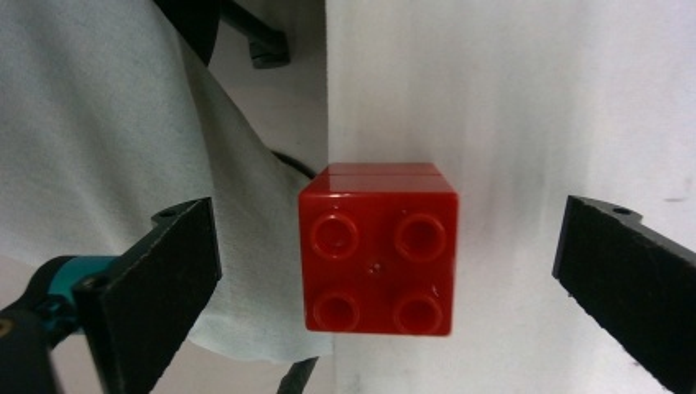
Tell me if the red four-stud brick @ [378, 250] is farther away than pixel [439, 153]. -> No.
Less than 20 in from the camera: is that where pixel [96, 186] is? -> Yes.
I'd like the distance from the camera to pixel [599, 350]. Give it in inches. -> Roughly 4.5 in.
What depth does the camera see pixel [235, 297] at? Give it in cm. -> Roughly 20.8 cm.
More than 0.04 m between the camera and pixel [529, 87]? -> Yes.
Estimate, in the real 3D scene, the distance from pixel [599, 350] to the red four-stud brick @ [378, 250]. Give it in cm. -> Roughly 9.7 cm.
